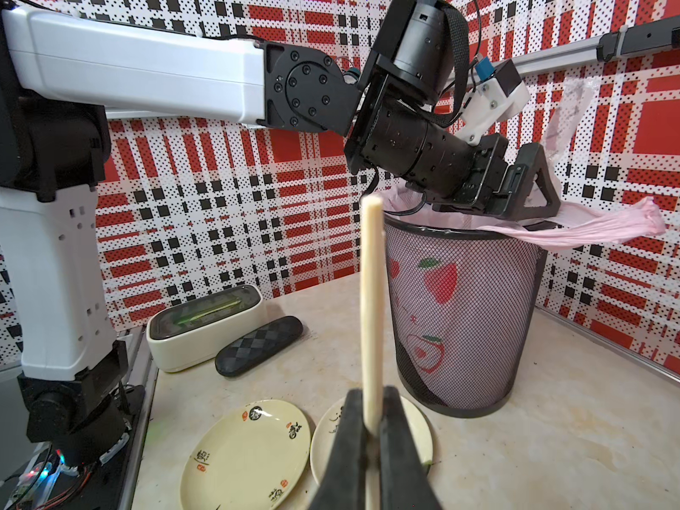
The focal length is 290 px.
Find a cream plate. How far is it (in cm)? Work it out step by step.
Position in the image: (246, 464)
Edge pixels: (191, 454), (308, 454)
Apparent span = 308 - 191 = 117 px
True span ≈ 15.1 cm
Depth = focal length * true span / apparent span = 290 * 15.1 / 117 = 37.4 cm
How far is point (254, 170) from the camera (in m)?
0.671
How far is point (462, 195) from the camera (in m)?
0.281
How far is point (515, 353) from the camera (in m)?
0.394
